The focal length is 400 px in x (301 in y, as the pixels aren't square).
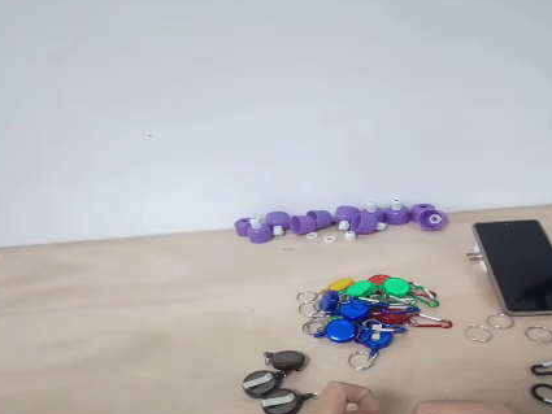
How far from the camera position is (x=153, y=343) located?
0.43 metres

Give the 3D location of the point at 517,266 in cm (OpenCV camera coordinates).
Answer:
(26.5, 8.5, 41.0)

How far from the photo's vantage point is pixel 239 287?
1.675 feet

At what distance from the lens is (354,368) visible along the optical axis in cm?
34.1

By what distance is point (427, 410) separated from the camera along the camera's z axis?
21.9 centimetres

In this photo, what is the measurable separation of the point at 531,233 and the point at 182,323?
1.421ft

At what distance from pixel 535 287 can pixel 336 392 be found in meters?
0.28

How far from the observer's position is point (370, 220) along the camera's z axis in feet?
1.89

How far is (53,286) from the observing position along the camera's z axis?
60.0cm

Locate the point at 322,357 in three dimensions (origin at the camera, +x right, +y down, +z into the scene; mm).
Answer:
(45, 192, 359)

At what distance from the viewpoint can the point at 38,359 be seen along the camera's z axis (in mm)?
440

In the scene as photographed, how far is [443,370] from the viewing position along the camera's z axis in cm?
31.8

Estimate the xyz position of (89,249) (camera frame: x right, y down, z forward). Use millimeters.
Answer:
(-321, 103, 724)

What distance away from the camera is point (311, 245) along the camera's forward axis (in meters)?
0.59
